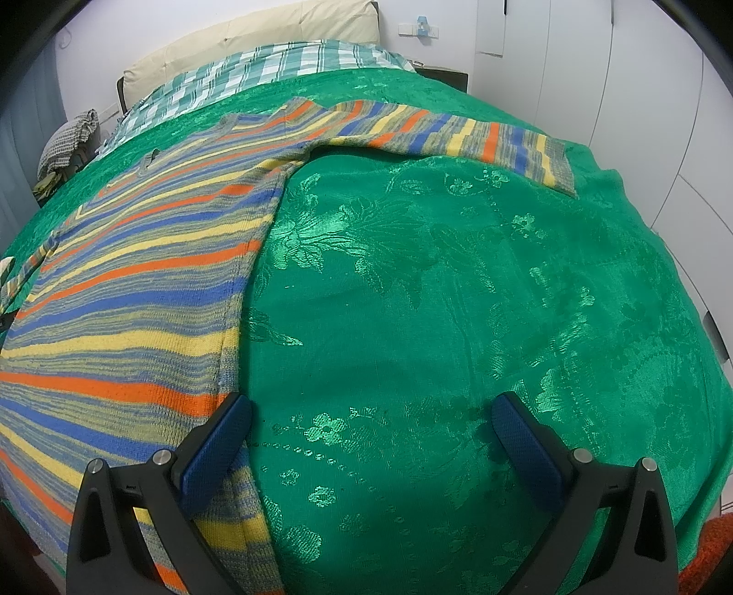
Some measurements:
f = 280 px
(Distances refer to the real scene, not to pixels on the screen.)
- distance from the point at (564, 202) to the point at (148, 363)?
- Going straight from the point at (564, 202) to the point at (148, 363) covers 272 mm.
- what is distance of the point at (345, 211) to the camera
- The camera sees the point at (345, 211) at a depth of 162 mm.
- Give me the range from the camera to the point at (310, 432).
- From the viewpoint of this photo, the point at (310, 432) is 103 mm away.
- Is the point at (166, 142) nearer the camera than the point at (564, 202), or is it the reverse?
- The point at (166, 142) and the point at (564, 202) differ in depth, and the closer of them is the point at (564, 202).
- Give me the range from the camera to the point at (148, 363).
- The point at (148, 363) lies at roughly 104 mm from the camera.
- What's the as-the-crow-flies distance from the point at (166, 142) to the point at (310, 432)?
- The 3D distance between the point at (166, 142) and the point at (310, 432) comes to 614 mm.
